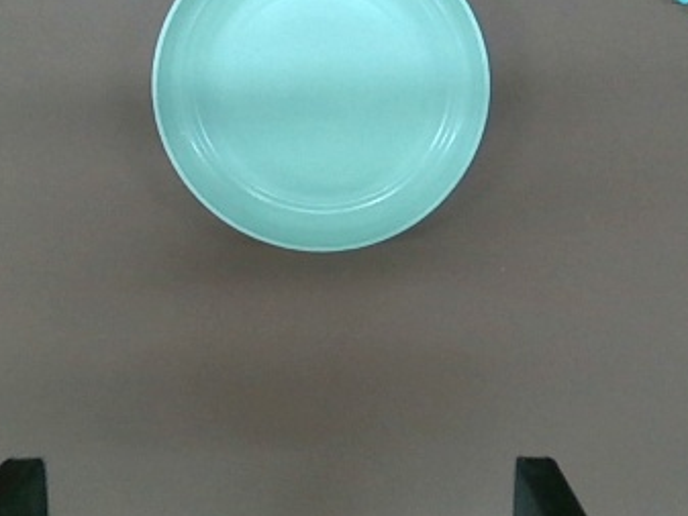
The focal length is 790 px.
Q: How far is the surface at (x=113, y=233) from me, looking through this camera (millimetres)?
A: 513 mm.
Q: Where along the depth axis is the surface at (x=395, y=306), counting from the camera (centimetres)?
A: 53.8 cm.
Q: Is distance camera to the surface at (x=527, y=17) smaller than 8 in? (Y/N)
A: N.
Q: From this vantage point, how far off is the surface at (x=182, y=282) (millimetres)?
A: 528 mm.
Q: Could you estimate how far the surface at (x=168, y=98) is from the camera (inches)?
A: 18.0 in.
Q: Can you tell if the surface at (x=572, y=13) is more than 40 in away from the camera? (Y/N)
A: N.
